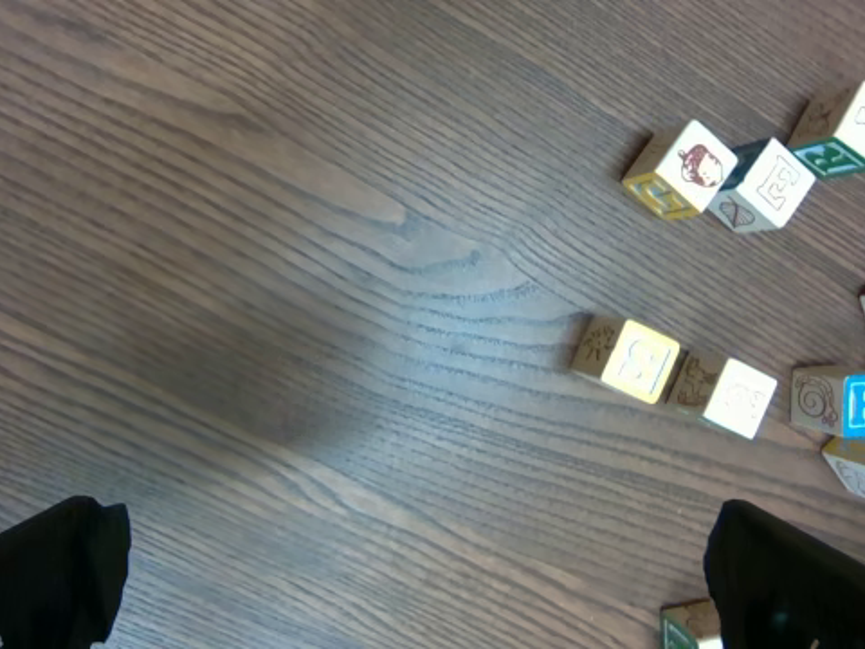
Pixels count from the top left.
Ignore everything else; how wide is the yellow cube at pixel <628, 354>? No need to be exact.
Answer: 41 mm.
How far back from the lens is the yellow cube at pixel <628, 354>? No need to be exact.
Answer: 261 mm.
